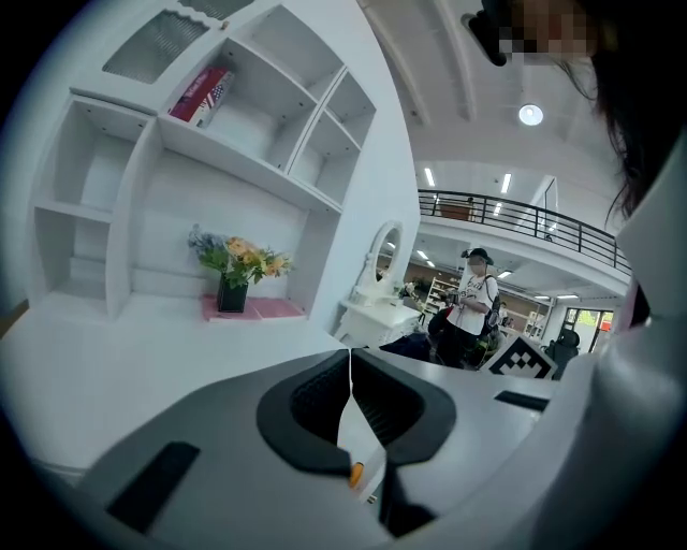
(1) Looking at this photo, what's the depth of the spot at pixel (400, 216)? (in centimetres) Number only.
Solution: 174.6
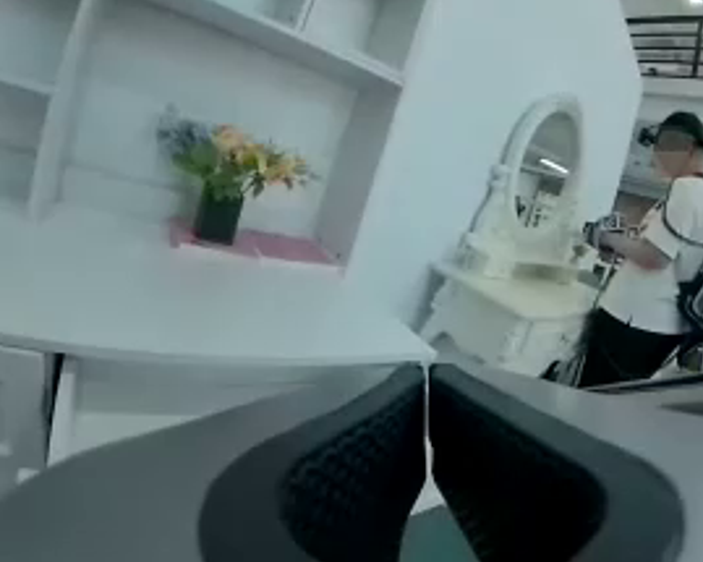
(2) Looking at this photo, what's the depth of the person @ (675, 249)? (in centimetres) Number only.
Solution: 110.6
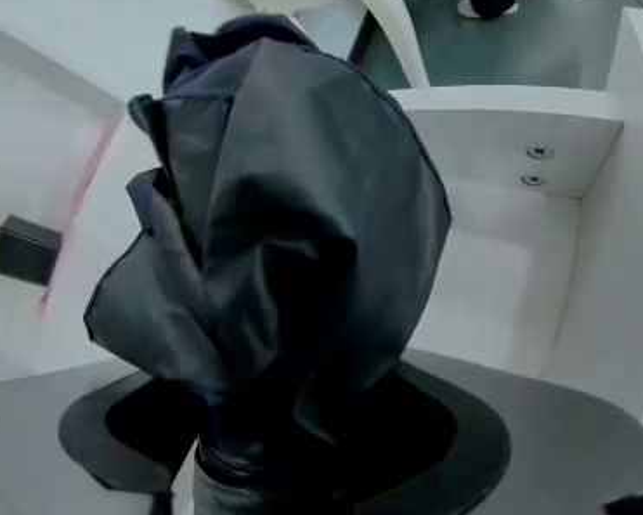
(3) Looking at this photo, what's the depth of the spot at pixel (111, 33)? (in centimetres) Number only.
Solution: 36.1
